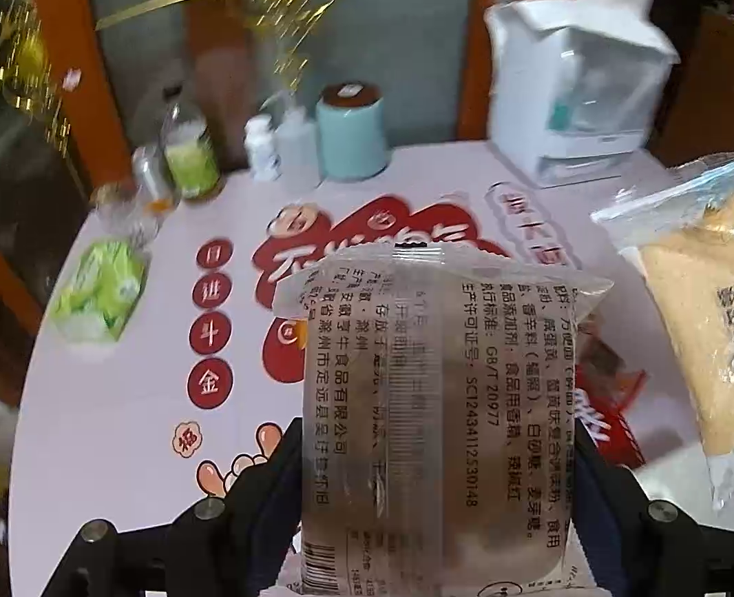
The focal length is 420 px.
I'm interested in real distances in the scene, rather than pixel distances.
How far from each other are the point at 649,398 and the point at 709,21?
214.9 cm

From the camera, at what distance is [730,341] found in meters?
0.118

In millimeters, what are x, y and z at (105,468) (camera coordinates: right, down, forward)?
(-286, 172, 363)

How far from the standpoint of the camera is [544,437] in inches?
3.52

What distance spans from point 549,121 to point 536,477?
1.826ft

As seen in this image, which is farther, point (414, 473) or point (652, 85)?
point (652, 85)

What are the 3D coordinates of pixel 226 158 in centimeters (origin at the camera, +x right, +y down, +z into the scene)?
(-25.2, -24.2, 68.8)

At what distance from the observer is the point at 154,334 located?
0.470 metres

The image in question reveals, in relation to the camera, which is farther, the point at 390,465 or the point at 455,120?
the point at 455,120

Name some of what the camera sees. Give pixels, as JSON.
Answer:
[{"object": "clear-wrapped cake packet", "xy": [434, 423]}]

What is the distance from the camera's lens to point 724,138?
1389mm

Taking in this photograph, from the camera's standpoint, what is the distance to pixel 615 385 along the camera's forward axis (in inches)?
15.24

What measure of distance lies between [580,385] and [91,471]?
53.6 centimetres

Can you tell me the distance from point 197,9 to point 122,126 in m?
0.228

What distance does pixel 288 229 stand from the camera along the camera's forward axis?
1.881 ft

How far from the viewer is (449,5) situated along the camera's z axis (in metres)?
0.550

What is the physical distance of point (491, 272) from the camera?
0.350 feet

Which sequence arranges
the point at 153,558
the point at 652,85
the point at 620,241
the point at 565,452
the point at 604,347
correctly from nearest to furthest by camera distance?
1. the point at 153,558
2. the point at 565,452
3. the point at 620,241
4. the point at 604,347
5. the point at 652,85
